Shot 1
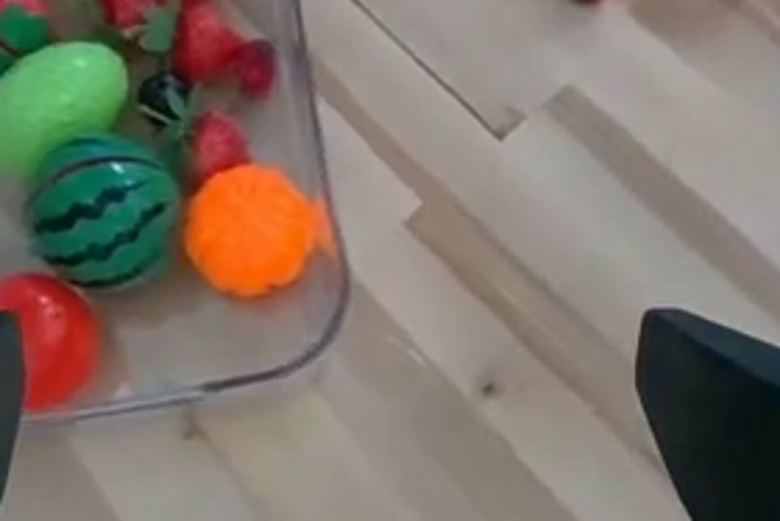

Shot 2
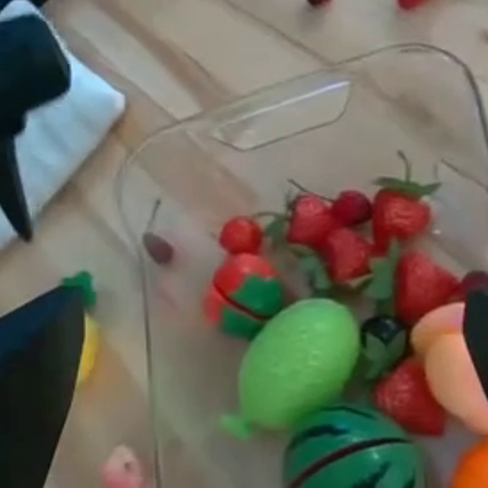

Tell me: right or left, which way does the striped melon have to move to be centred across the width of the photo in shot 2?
Left

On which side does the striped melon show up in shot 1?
Left

